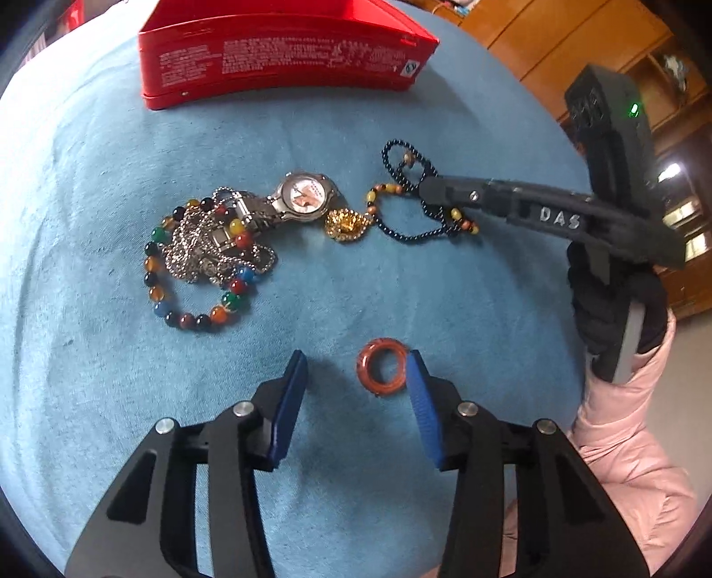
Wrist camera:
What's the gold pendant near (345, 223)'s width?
2.3 cm.
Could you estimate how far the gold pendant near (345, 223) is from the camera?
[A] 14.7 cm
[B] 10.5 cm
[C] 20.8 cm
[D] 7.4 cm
A
